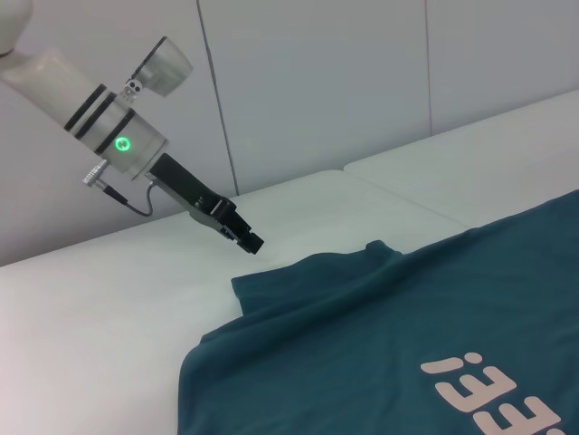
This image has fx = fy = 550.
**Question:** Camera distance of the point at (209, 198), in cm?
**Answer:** 55.7 centimetres.

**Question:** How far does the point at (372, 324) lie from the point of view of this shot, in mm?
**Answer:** 507 millimetres.

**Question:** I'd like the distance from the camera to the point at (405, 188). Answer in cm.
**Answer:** 80.6 centimetres.

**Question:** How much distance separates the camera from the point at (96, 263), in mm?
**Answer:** 723 millimetres.

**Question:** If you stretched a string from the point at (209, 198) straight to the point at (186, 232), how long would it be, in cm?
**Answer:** 22.9 centimetres.

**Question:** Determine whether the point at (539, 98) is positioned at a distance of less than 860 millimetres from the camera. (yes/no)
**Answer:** No.

